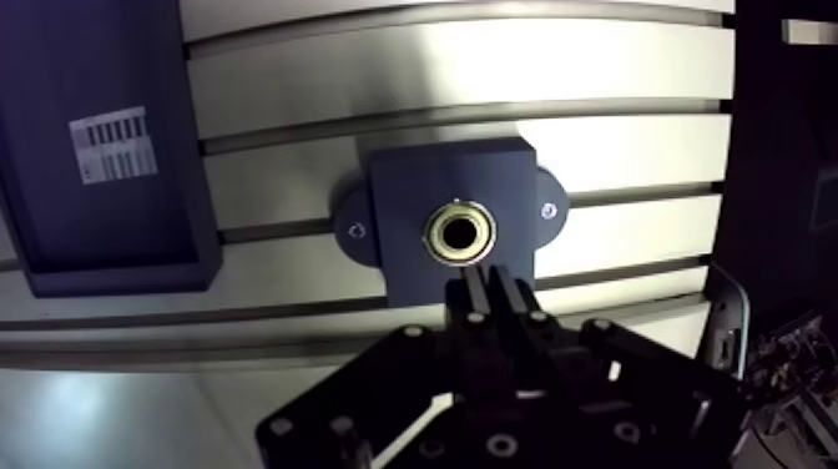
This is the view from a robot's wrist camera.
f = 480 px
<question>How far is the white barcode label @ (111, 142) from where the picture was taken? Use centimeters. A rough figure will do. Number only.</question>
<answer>21</answer>
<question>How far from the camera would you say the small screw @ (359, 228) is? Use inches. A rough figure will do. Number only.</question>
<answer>9</answer>
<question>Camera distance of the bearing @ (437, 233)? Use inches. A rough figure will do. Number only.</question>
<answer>9</answer>
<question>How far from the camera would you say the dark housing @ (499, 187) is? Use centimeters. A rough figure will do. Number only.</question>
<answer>21</answer>
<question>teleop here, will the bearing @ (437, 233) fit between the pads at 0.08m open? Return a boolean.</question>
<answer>true</answer>
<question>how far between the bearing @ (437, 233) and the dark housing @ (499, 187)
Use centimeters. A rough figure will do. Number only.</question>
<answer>4</answer>
